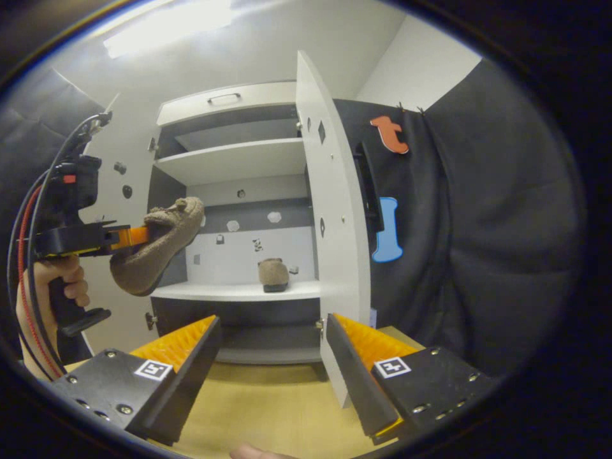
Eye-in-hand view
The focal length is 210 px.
**Next: the point at (236, 124) or the point at (194, 261), which is closer to the camera?**
the point at (236, 124)

**Between the point at (350, 120) and the point at (325, 109), which is nearer the lens?**
the point at (325, 109)

**depth from camera for the point at (254, 108)
Report lengths in mm.**
523 mm

**what's the real distance the point at (254, 108) to the point at (398, 298)
Report lengths in mm.**
1032 mm

**depth from camera for the point at (398, 298)
Report lengths in mm.**
832 mm

